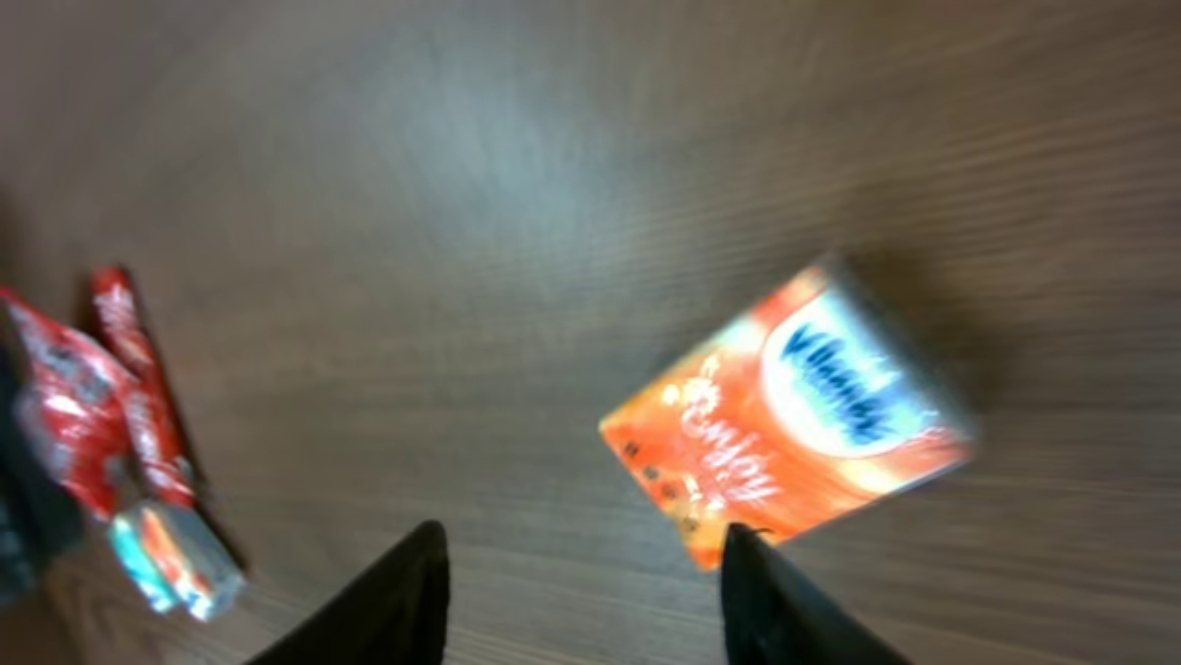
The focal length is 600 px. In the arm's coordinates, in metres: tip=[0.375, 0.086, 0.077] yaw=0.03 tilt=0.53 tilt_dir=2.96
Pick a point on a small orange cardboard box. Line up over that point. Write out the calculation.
Small orange cardboard box: pixel (794, 416)
Spot straight below the gripper: (710, 406)
Error right in the image ≈ 0.019 m
Error up in the image ≈ 0.001 m
Image right, in the arm's axes = (cos(yaw), sin(yaw)) = (cos(0.03), sin(0.03)) = (1.000, 0.030)
Image up, in the arm's axes = (-sin(yaw), cos(yaw)) = (-0.030, 1.000)
Move = error right × image right + error up × image up = 0.019 × (1.000, 0.030) + 0.001 × (-0.030, 1.000) = (0.019, 0.002) m
New position = tip + move = (0.375, 0.086) + (0.019, 0.002) = (0.394, 0.088) m
Length of the move = √(0.019² + 0.002²) = 0.019 m
Lined up before the move (within 0.02 m)? 0.019 < 0.02, so yes
